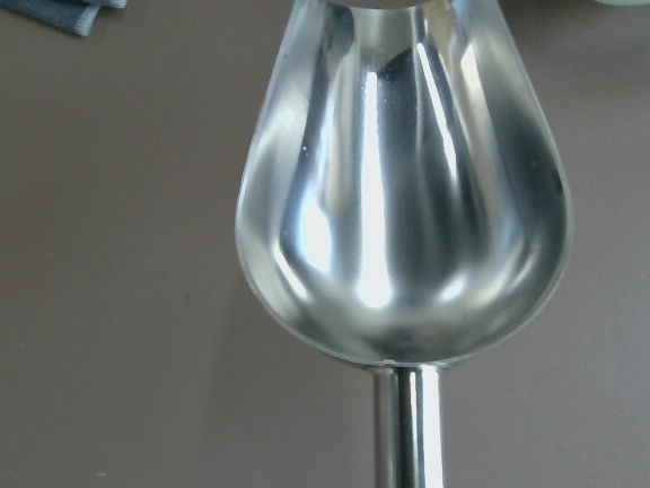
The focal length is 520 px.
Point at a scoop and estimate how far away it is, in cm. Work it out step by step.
Position in the image: (404, 215)
Edges: (245, 271), (561, 271)
Apparent size = 561 − 245 = 316 px
Real size ≈ 9.6 cm
Distance from the camera = focal length × real size ÷ apparent size = 520 × 9.6 ÷ 316 = 15.8 cm
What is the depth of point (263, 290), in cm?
14.2
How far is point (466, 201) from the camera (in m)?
0.156
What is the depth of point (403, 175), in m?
0.157
